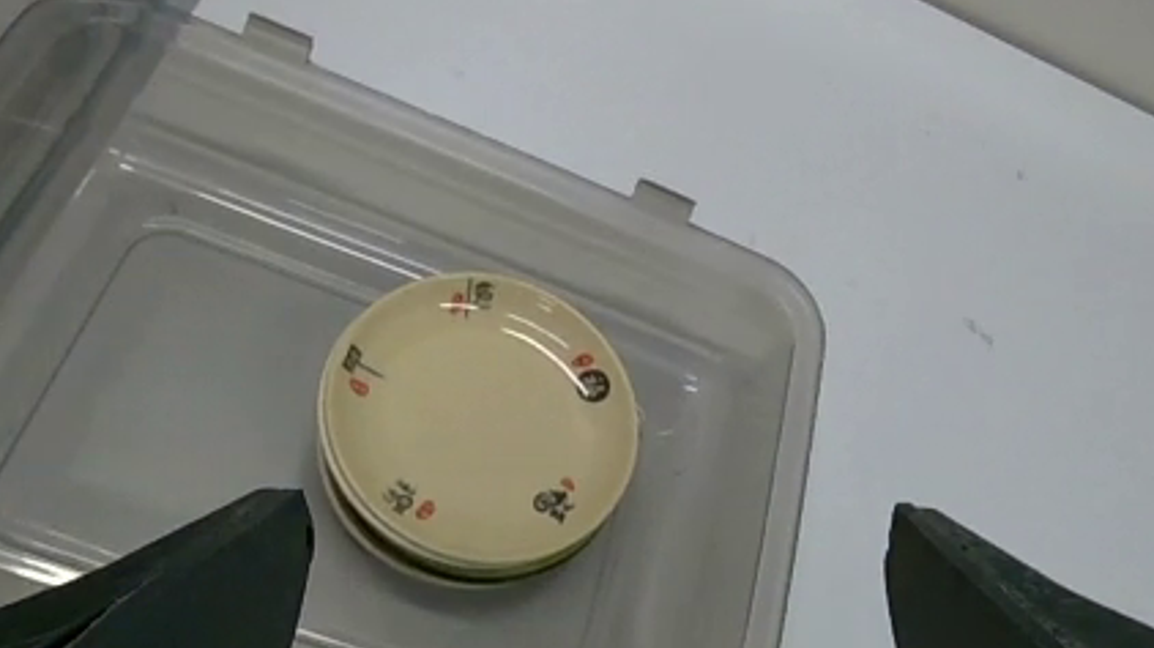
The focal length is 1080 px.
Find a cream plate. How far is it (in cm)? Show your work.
Pixel: (479, 422)
Endpoints: (321, 422), (635, 422)
Apparent size = 635 - 321 = 314 px
Physical size ≈ 15.3 cm
Depth = focal length · physical size / apparent size = 1080 · 15.3 / 314 = 52.6 cm
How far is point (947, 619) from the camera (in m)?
0.119
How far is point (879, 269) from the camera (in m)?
0.732
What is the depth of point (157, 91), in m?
0.549
